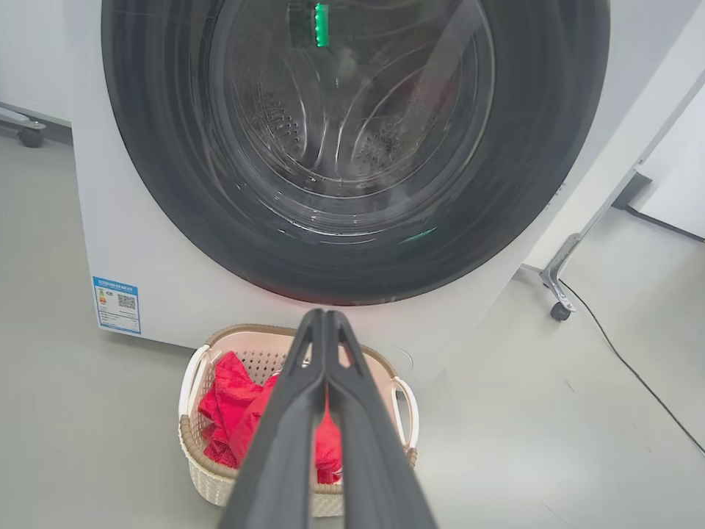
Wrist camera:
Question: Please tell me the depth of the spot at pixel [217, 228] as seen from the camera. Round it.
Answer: 41 cm

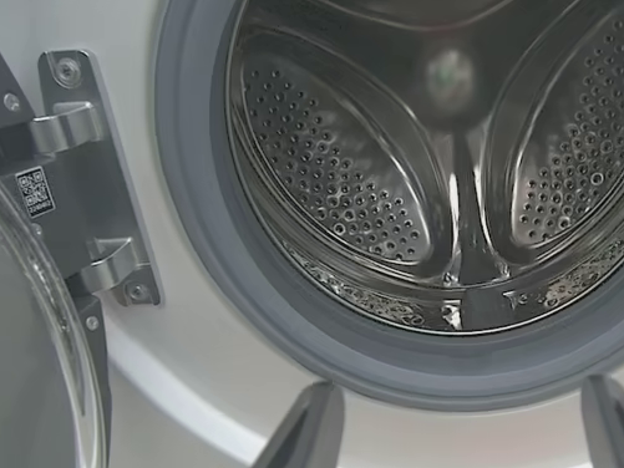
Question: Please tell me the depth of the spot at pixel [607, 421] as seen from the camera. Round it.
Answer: 8 cm

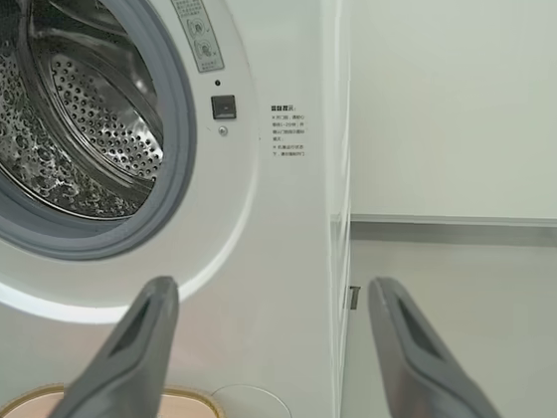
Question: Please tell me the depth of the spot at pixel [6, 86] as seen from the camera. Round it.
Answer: 74 cm

